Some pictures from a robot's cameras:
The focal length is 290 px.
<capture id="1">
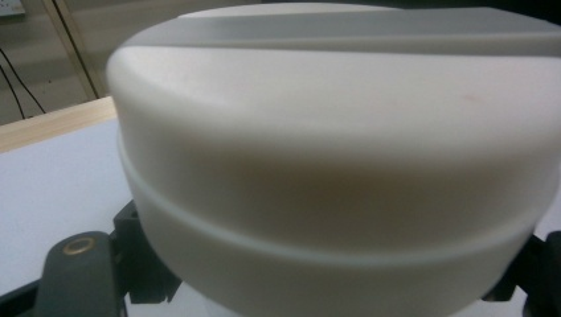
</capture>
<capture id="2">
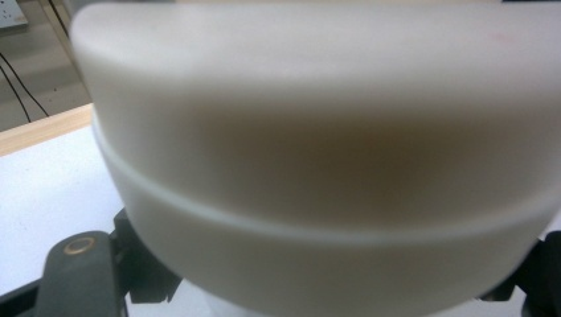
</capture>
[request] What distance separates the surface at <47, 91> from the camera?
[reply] About 109.5 centimetres
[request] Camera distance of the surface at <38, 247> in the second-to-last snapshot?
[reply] About 15.3 centimetres
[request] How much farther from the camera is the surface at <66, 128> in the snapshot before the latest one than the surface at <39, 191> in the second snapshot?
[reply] 9.9 centimetres
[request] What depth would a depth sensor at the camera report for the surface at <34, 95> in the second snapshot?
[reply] About 106.7 centimetres
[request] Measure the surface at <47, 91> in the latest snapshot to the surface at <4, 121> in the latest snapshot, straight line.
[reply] About 17.6 centimetres
